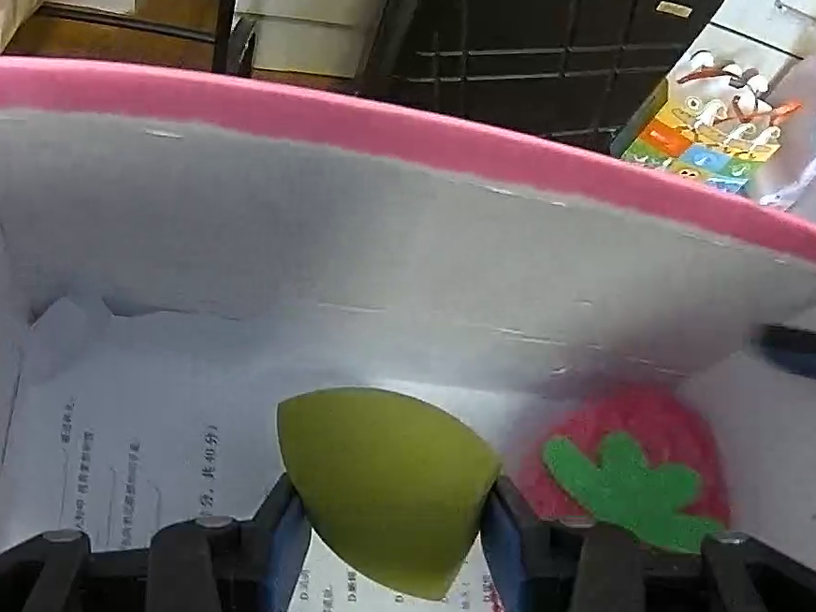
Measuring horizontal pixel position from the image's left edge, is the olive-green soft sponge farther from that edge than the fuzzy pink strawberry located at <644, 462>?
no

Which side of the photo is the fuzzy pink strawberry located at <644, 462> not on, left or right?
left

